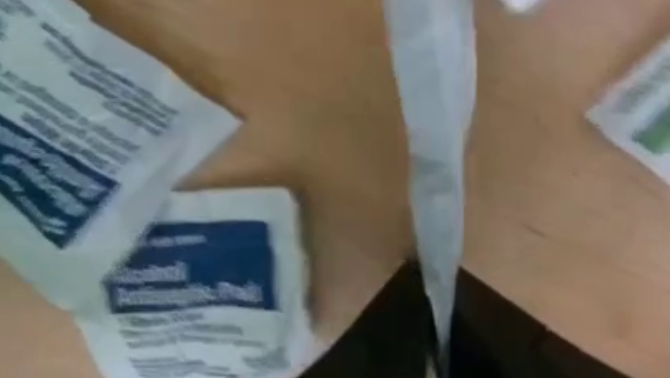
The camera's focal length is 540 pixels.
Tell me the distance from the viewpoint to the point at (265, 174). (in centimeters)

9.9cm from the camera.

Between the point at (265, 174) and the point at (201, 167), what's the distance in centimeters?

About 1.1cm, straight-line.

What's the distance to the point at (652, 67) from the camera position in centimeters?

8.5cm.

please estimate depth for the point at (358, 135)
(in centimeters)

Roughly 9.4cm from the viewpoint.

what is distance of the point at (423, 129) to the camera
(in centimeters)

Its depth is about 9.3cm.

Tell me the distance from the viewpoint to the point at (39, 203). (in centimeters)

Around 9.8cm.

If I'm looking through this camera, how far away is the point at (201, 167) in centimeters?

Somewhere near 9.8cm.

